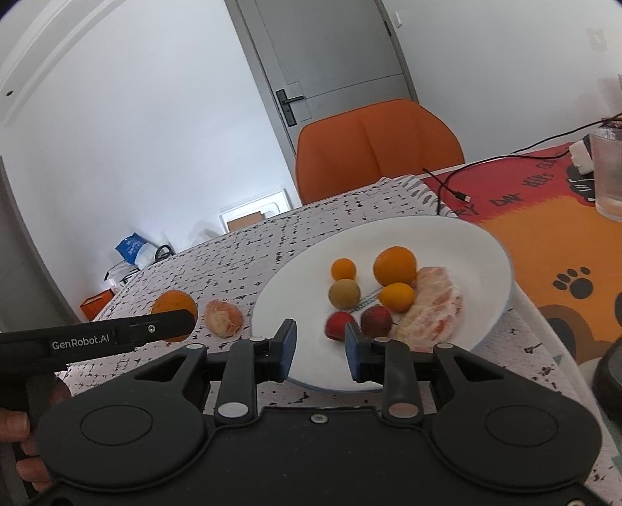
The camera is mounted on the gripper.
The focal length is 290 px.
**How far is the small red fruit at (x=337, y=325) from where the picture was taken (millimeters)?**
Maybe 212mm.

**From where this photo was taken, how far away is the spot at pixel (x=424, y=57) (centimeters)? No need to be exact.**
Close to 115cm.

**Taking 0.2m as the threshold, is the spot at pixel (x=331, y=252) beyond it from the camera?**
yes

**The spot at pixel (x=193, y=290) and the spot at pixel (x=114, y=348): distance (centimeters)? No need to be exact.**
Straight line: 28cm.

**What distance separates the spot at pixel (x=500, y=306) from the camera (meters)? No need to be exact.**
The depth is 0.14m.

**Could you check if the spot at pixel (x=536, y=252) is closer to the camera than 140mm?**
no

